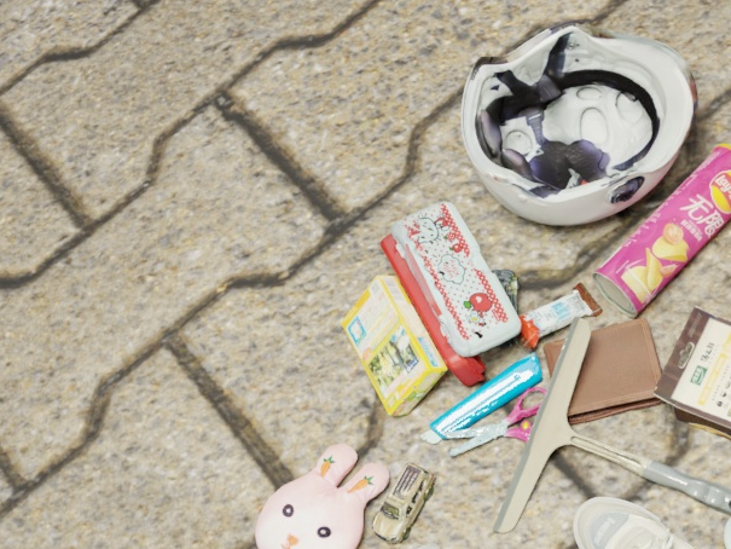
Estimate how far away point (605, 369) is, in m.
1.21
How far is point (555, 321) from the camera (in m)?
1.24
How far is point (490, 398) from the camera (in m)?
1.24
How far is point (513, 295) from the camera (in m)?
1.25
